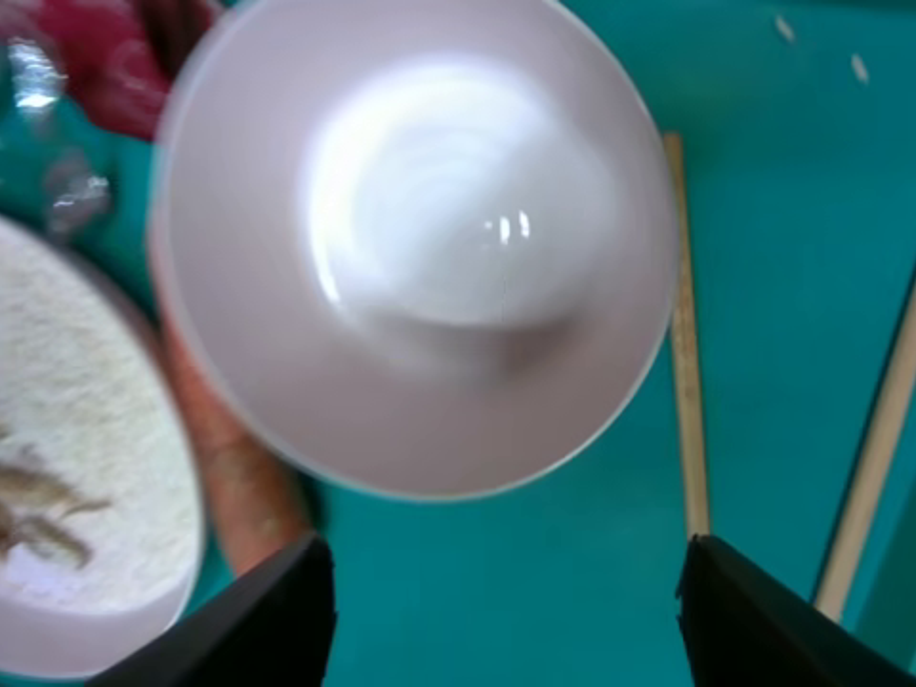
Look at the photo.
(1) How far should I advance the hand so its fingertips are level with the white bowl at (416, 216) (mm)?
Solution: about 105 millimetres
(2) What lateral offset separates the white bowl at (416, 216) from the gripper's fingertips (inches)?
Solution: left 1.0 inches
